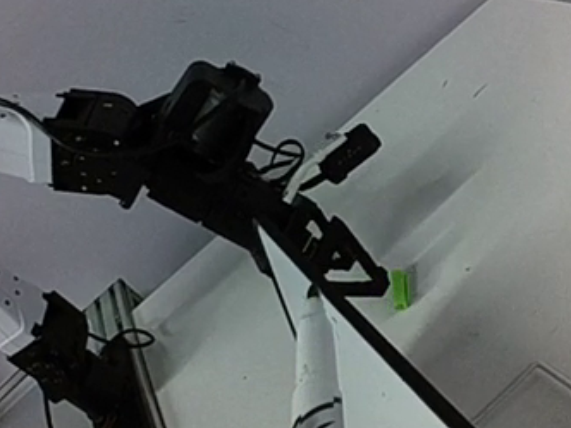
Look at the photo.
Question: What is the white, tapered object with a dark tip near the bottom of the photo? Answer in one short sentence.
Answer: It looks like a white marker with its tip pointing up.

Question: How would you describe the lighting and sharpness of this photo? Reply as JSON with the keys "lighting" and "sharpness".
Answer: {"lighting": "dim and greyish", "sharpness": "somewhat soft and grainy"}

Question: What depth would a depth sensor at the camera report for the green cap seen at (399, 287)?
Answer: 52.7 centimeters

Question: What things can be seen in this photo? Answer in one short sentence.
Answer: There is a black robot arm with cables, part of another black mechanism, a white marker, a small green piece and a pale table.

